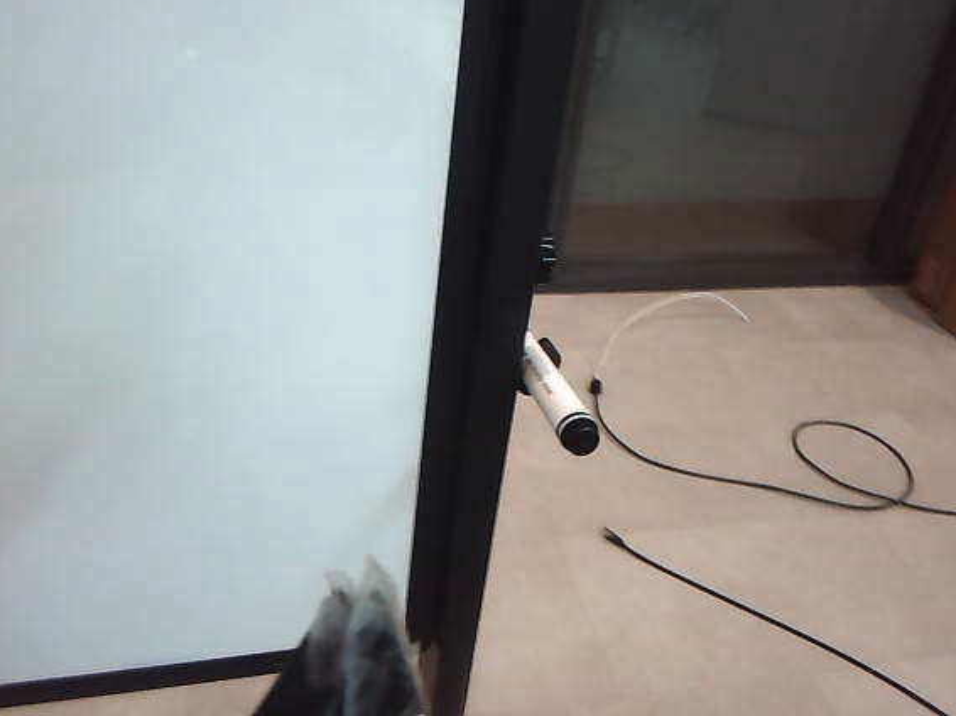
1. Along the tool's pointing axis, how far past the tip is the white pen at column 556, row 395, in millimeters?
Estimated 177 millimeters.
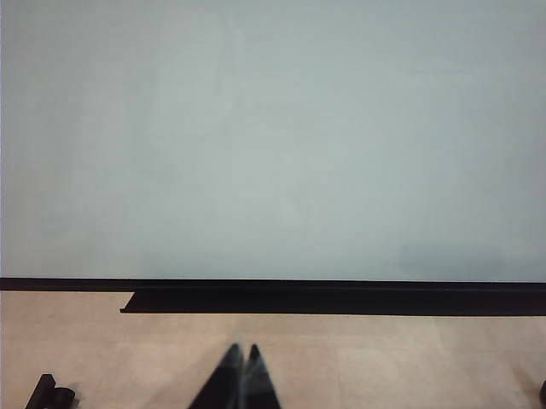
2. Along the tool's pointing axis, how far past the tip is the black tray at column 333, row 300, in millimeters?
Estimated 318 millimeters.
